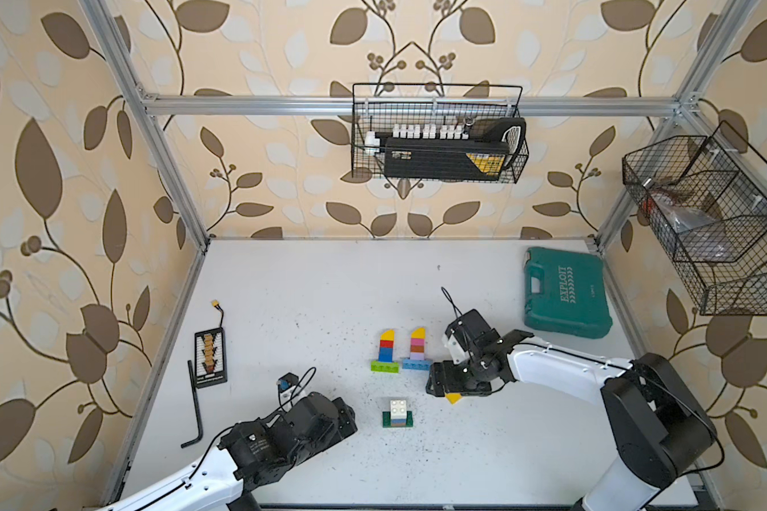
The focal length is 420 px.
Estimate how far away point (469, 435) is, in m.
0.876
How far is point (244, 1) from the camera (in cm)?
79.7
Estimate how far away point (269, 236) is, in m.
1.228
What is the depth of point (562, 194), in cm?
113.1
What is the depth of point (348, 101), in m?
0.907
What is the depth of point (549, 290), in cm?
104.7
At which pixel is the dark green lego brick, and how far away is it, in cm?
(409, 422), 88.4 cm
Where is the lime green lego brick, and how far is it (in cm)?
(376, 366), 95.7 cm
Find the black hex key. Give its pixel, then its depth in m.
(193, 385), 0.941 m
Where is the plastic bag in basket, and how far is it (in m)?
(701, 225), 0.697 m
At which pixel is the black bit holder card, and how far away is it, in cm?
(209, 347), 99.1 cm
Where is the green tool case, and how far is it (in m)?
(565, 291), 1.040 m
